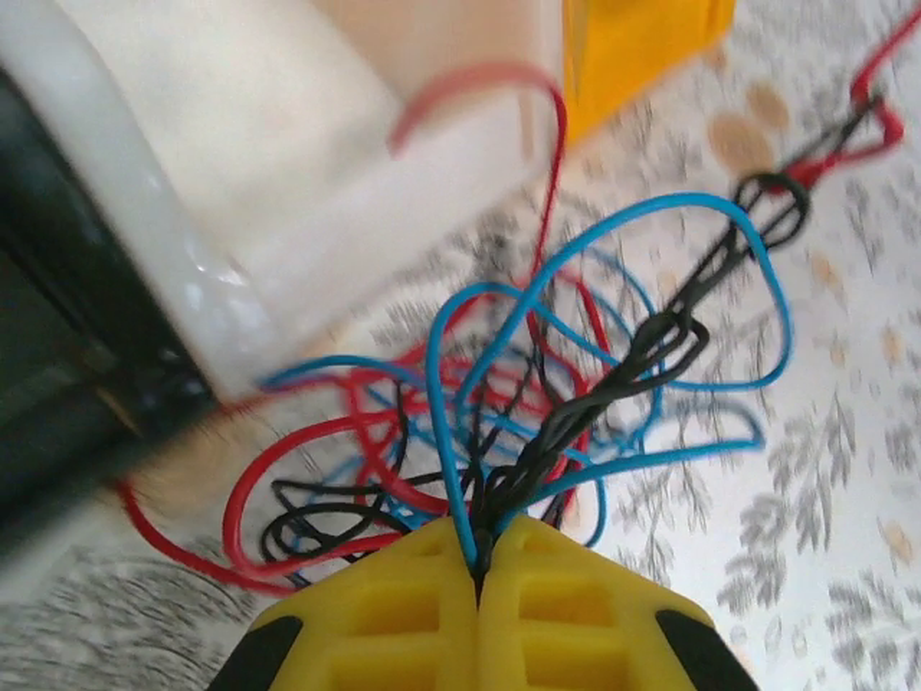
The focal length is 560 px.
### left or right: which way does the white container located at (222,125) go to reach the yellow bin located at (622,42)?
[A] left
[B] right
B

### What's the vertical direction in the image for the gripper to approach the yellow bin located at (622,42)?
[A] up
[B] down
A

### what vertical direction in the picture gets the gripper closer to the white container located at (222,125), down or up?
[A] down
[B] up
B

